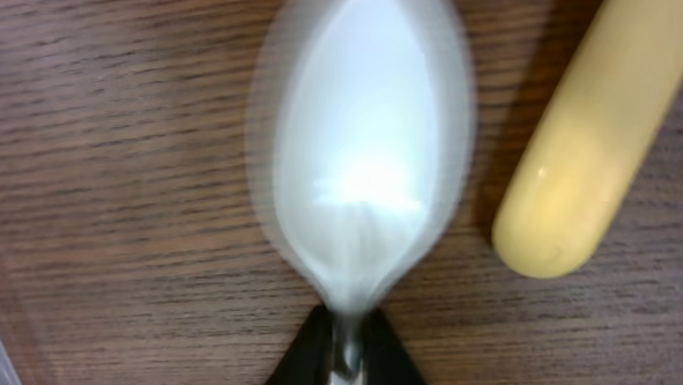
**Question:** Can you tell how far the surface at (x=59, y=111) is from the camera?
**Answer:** About 8.6cm.

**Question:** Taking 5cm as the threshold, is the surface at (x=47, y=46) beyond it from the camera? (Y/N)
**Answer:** Y.

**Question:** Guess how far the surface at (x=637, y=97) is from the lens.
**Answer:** About 6.7cm.

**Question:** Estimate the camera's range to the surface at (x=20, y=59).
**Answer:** About 8.3cm.

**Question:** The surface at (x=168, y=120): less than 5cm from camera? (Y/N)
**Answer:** N.

